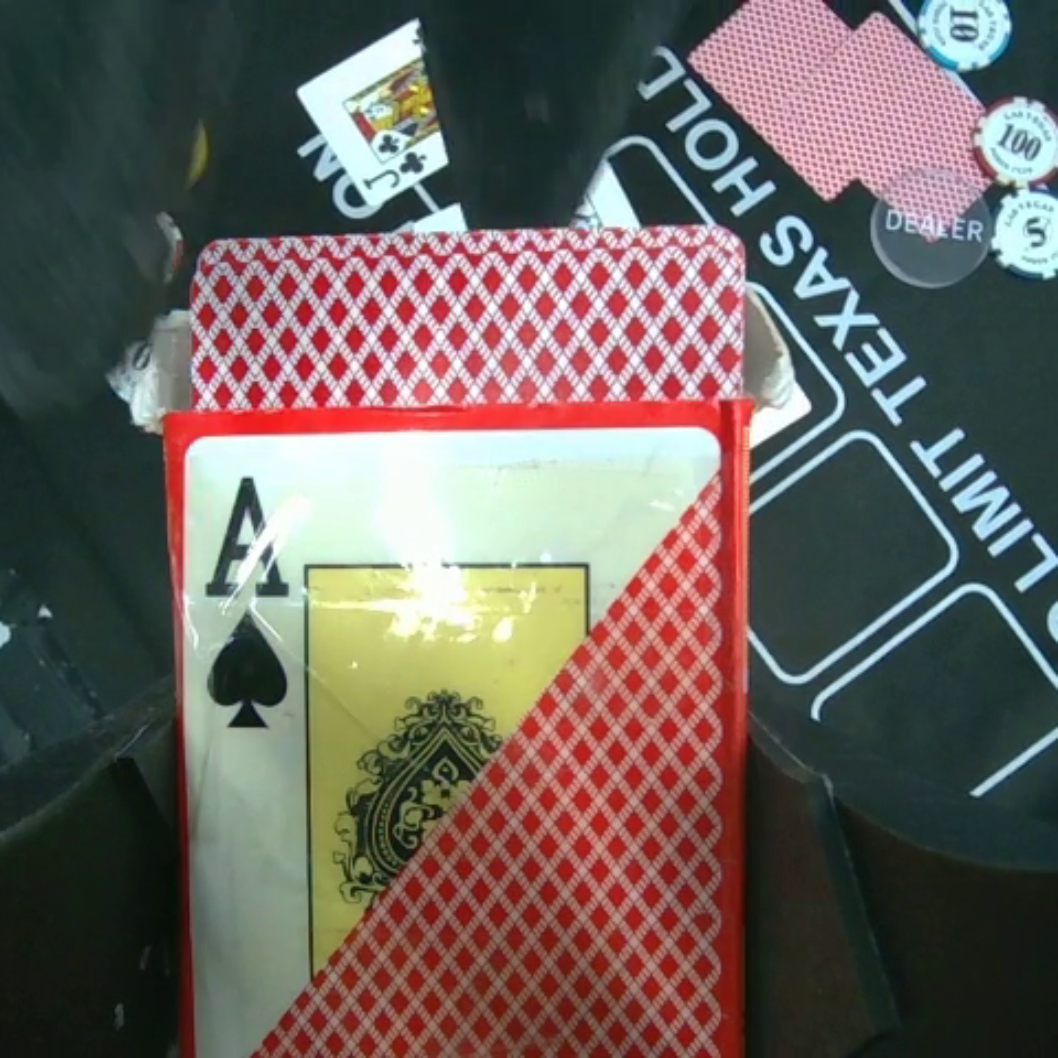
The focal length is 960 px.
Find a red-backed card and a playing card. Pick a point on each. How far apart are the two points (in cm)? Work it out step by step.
Red-backed card: pixel (461, 571), depth ≈ 10.4 cm
Playing card: pixel (371, 109), depth ≈ 40.8 cm
Offset across the image ≈ 19.2 cm
Depth offset = 40.8 - 10.4 = 30.4 cm
Straight-line distance = √(offset across the image² + depth offset²) = √(19.2² + 30.4²) = 36.0 cm
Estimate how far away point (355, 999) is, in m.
0.104
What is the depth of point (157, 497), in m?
0.395
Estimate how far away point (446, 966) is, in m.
0.103
